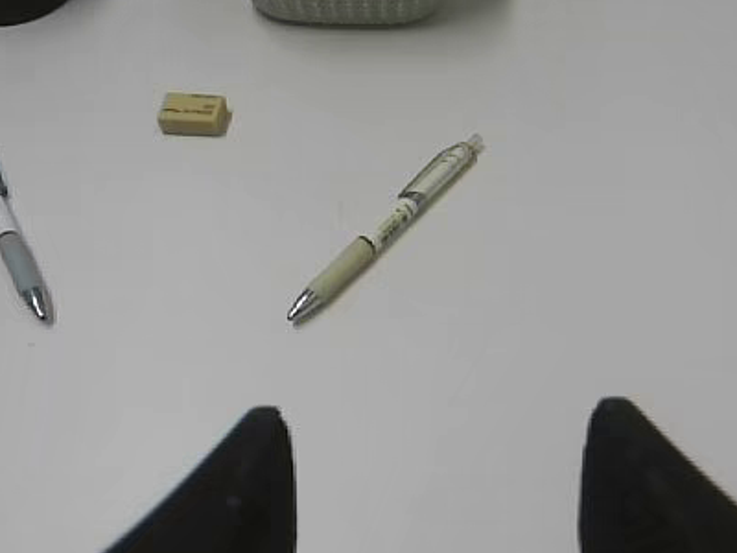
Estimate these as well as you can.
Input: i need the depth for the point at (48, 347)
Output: About 0.414 meters.
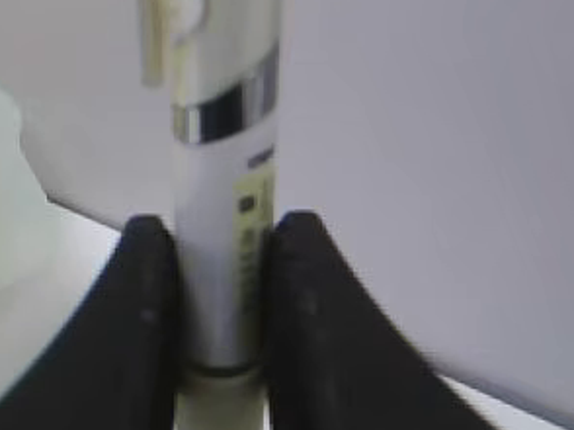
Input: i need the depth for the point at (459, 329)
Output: About 0.331 meters.
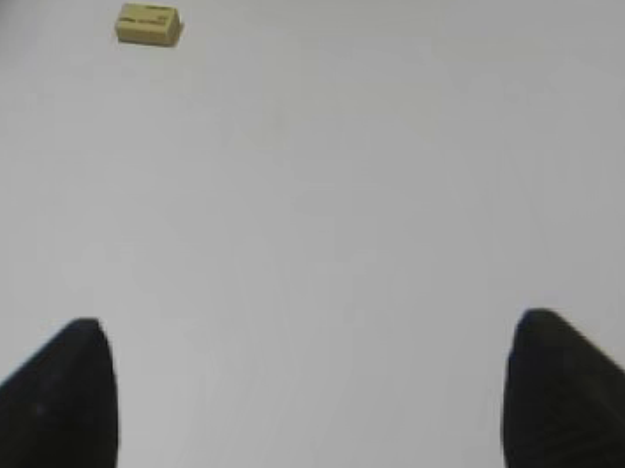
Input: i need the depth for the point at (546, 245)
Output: About 0.388 meters.
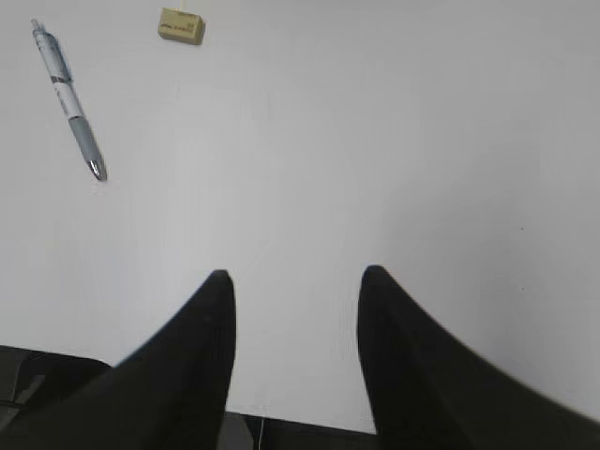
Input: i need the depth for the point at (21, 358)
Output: About 0.366 meters.
